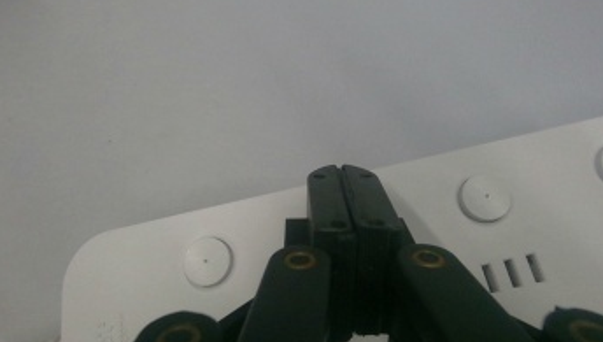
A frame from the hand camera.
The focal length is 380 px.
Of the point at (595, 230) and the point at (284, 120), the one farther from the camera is the point at (284, 120).
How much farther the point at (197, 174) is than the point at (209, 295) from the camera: 4.7 centimeters.
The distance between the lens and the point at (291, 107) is 16.4 centimeters.
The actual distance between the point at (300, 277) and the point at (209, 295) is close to 5.6 centimeters.
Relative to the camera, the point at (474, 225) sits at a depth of 11.1 centimeters.
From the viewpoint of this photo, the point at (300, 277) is 6.5 centimeters away.
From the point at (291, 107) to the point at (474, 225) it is 8.7 centimeters.
